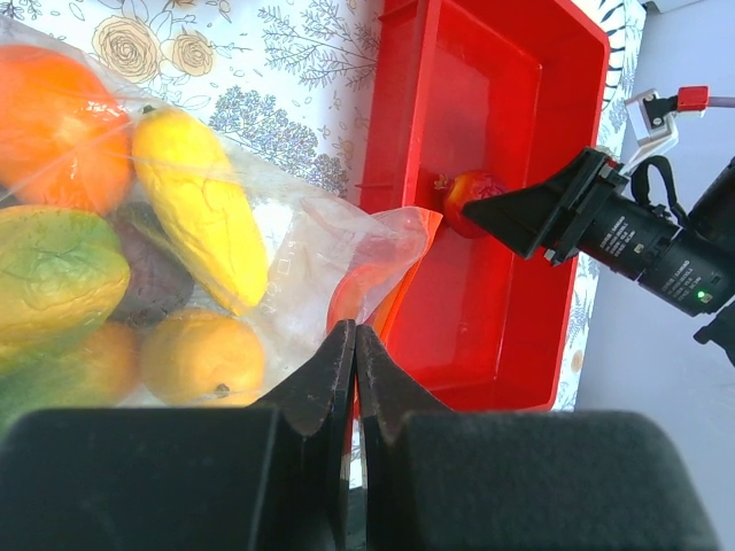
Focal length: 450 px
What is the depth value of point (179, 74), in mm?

299

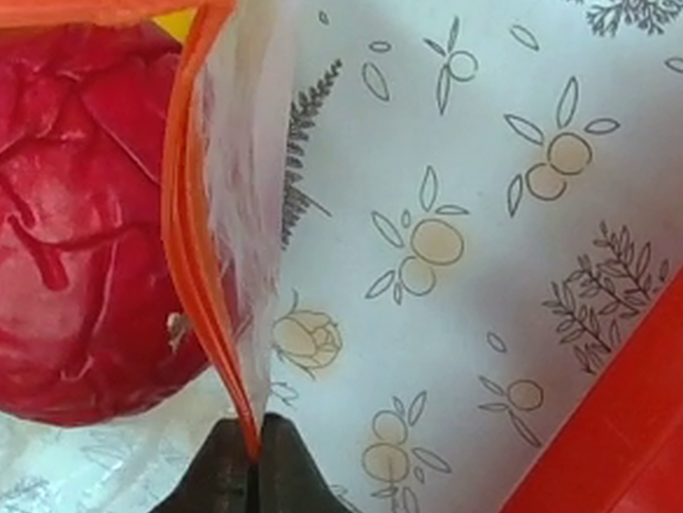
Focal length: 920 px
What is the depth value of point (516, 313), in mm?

223

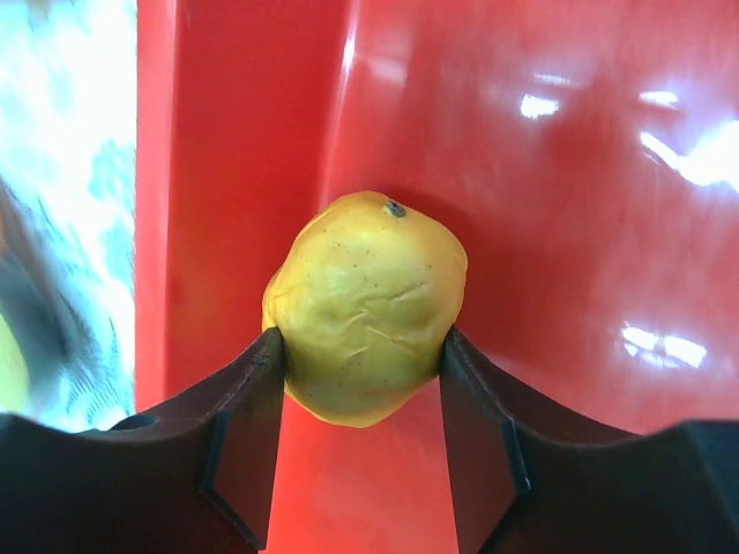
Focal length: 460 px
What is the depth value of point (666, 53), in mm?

125

